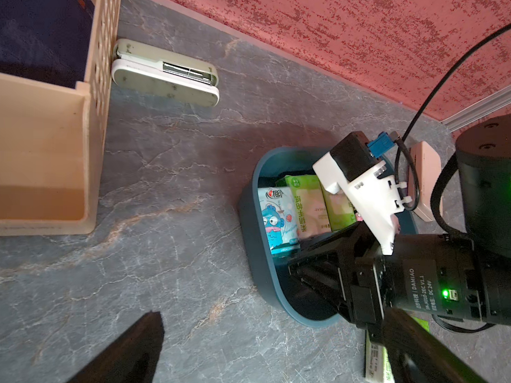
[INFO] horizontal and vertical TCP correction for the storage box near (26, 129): 16.3 centimeters left, 5.3 centimeters up.
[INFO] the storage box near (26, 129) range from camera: 15.3 centimeters.
